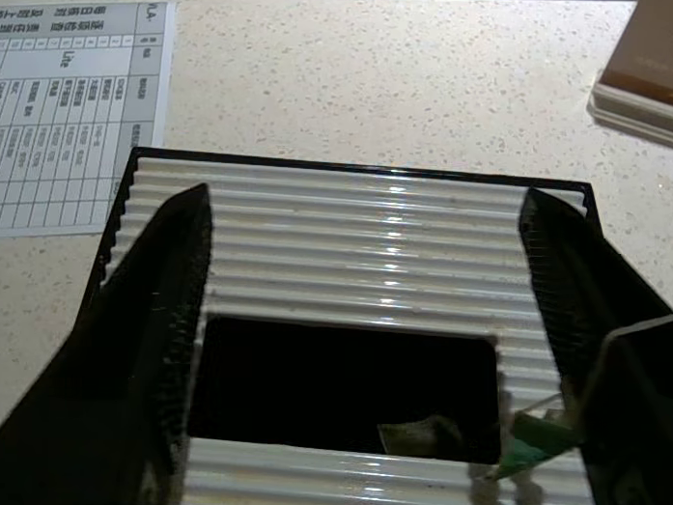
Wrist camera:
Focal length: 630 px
how far away is the spot at pixel (551,51) from the camera in this shot
[cm] The spot at pixel (551,51) sits about 44.9 centimetres away.
Is it the case that the spot at pixel (409,54) lies farther from the camera than the spot at pixel (395,214)? Yes.
Let me check the distance from the spot at pixel (17,41) to the spot at pixel (395,214). [cm] About 36.9 centimetres.
camera-to-spot at pixel (668,242) minus camera-to-spot at pixel (475,200) in cm? By about 18.3 centimetres.
